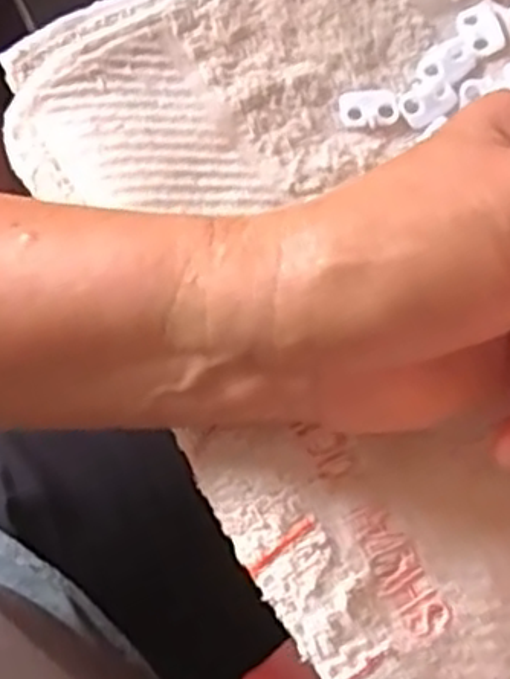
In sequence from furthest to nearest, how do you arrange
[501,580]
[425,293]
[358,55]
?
[358,55] → [501,580] → [425,293]

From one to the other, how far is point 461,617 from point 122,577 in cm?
21.6

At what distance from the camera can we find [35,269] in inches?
9.48

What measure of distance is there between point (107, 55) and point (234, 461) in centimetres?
13.4

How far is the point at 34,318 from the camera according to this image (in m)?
0.242

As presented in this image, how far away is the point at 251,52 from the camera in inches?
11.90

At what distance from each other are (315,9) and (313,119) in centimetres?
4.0

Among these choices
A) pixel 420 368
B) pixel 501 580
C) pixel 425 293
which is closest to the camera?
pixel 425 293

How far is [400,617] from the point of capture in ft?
0.830

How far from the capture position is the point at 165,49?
30.1 centimetres

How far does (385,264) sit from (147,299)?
0.196 ft

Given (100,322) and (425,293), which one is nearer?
(425,293)

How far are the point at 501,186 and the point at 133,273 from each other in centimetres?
9.0

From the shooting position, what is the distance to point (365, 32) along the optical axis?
0.308m

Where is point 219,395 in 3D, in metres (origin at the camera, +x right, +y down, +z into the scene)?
(-0.009, 0.014, 0.240)

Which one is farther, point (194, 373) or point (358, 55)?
point (358, 55)

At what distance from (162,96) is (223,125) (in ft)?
0.072

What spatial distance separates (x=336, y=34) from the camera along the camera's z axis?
0.306m

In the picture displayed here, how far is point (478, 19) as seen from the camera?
1.007ft

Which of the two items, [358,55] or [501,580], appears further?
[358,55]

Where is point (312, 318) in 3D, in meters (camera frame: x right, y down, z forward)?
(0.013, -0.005, 0.217)

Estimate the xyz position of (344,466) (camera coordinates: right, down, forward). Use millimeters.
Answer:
(25, 35, 268)

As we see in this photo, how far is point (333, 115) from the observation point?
30.0 cm
